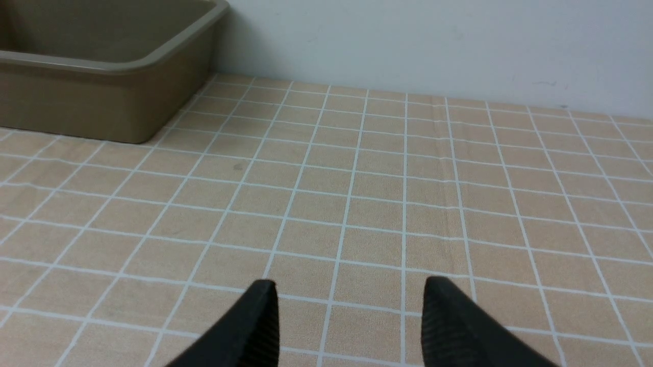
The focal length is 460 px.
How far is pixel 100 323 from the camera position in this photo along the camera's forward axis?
281 millimetres

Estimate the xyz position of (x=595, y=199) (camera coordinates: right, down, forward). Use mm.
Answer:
(232, 6, 417)

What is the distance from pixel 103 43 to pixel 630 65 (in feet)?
2.026

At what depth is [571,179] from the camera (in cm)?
43.9

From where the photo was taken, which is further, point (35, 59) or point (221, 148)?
point (221, 148)

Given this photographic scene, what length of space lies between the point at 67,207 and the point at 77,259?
64 millimetres

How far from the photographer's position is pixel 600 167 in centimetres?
45.9

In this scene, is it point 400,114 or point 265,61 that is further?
point 265,61

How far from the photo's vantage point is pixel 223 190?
39.2 cm

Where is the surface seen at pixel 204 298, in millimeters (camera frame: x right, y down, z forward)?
(-85, 69, 301)

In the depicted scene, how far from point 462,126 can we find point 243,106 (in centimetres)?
24.5

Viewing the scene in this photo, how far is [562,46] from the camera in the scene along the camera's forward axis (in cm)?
51.6

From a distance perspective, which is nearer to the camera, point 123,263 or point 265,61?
point 123,263

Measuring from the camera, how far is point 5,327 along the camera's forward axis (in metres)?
0.275

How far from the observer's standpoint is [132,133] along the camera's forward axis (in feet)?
1.415

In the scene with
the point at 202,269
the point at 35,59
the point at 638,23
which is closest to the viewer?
the point at 202,269

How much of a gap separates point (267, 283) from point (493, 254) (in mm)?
275

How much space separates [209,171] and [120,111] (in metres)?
0.092

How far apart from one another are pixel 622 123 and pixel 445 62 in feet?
0.713

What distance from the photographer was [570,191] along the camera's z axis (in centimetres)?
42.3

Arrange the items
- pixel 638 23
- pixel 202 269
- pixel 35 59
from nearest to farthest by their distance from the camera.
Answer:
pixel 202 269
pixel 35 59
pixel 638 23

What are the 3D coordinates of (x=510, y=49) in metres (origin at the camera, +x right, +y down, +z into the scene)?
(0.197, -0.161, 0.526)

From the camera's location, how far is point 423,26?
52.5 cm
